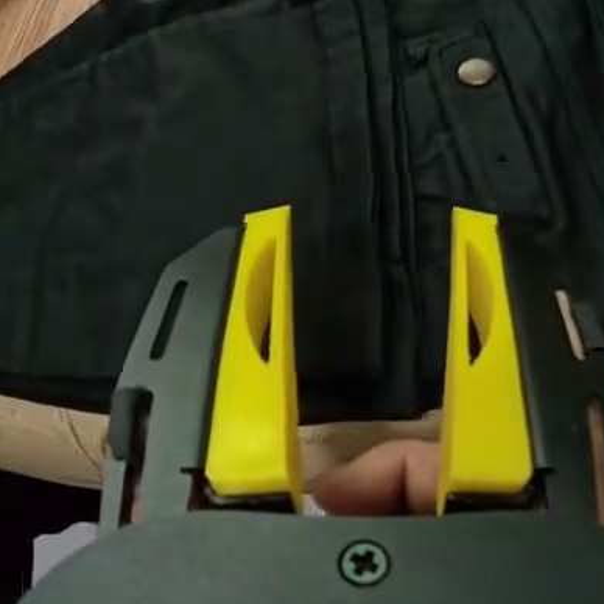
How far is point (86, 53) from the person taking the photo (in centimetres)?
28.7

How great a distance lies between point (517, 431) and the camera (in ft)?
0.214

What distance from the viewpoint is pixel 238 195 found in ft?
0.736

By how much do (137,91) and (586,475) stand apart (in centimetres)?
30.0

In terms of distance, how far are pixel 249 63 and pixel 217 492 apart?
0.247 m

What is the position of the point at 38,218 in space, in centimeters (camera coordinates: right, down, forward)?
(-18.0, -5.0, 26.4)

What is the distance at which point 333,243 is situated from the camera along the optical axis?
20.4 centimetres

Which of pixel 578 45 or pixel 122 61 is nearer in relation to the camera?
pixel 578 45

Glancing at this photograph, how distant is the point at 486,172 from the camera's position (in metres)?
0.187

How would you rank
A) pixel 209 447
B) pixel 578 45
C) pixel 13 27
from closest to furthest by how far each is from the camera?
pixel 209 447, pixel 578 45, pixel 13 27

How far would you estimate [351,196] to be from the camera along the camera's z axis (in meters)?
0.205

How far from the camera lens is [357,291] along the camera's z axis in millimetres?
195

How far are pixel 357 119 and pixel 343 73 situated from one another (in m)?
0.034

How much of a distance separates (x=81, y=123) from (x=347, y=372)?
9.59 inches

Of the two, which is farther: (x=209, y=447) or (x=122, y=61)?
(x=122, y=61)

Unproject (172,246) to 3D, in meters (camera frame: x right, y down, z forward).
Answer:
(-0.070, -0.028, 0.226)

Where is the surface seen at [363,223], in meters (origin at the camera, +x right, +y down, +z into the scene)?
(0.029, -0.037, 0.200)

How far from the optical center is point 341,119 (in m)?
0.217

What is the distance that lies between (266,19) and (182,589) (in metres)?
0.296

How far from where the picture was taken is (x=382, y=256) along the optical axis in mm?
197

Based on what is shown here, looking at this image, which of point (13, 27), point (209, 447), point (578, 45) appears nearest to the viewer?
point (209, 447)

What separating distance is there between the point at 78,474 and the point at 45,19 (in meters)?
0.458

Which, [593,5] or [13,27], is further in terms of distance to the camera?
[13,27]
